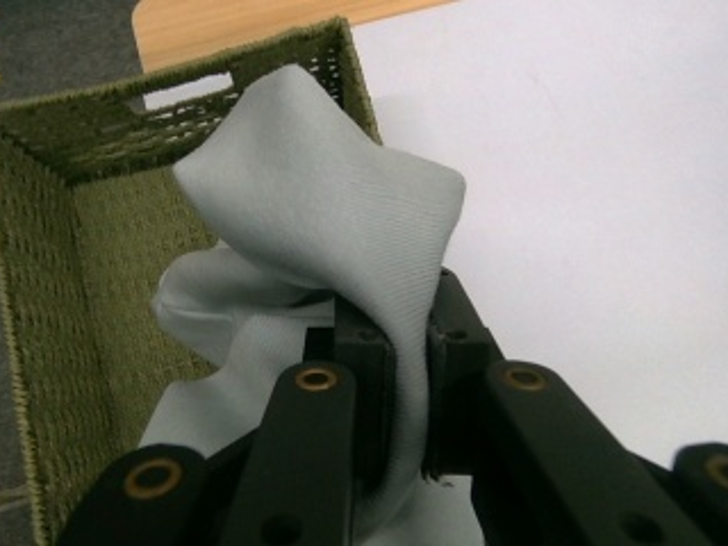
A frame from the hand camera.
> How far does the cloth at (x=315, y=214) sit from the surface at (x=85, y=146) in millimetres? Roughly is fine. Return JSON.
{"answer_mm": 372}
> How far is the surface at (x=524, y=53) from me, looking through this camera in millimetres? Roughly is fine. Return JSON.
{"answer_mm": 467}
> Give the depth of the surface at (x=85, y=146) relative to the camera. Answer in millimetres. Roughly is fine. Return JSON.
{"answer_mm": 381}
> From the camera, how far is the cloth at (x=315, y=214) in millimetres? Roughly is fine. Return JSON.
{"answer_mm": 91}
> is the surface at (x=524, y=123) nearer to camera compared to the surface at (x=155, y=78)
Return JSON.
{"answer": false}
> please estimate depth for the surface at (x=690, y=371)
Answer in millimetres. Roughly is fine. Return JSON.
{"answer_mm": 431}
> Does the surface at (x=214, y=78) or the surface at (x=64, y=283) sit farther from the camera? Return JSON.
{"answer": "surface at (x=214, y=78)"}
